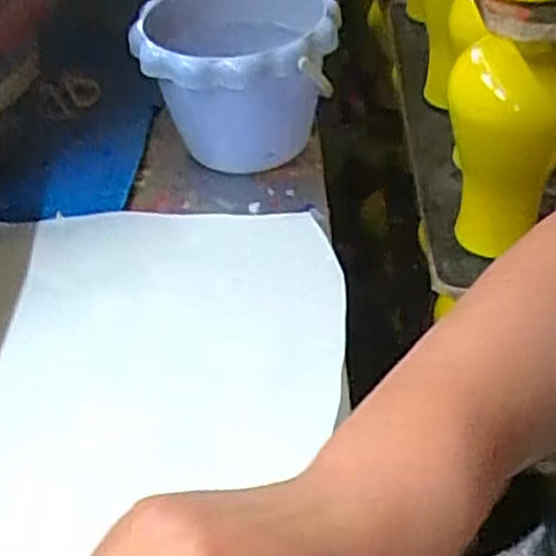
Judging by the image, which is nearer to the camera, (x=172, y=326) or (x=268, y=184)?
(x=172, y=326)

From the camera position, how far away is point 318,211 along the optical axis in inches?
24.18

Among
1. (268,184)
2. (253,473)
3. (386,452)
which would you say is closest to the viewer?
(386,452)

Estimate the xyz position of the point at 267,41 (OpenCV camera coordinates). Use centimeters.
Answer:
(-1.0, -21.1, 72.6)

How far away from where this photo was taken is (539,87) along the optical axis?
1.884 ft

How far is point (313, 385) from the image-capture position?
1.686 feet

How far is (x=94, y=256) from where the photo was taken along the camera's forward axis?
0.59 m

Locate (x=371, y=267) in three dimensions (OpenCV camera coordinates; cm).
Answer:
(16.4, -1.8, 138.1)

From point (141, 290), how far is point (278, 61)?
0.19 meters

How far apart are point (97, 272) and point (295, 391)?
0.571 ft

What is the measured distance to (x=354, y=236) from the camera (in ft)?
4.38

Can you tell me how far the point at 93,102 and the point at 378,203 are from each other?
62.1cm

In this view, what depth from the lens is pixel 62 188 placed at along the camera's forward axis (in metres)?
0.69

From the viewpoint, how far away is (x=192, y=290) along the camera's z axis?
1.830ft

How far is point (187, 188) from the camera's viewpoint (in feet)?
2.15

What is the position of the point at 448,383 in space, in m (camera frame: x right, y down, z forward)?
(0.063, 0.039, 0.286)

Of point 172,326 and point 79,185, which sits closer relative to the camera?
point 172,326

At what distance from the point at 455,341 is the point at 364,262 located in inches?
42.15

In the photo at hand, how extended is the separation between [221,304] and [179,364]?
52mm

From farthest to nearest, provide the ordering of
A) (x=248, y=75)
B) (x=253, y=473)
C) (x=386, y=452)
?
(x=248, y=75), (x=253, y=473), (x=386, y=452)

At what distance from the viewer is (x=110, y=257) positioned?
1.913ft

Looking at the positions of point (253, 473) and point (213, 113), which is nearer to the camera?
point (253, 473)
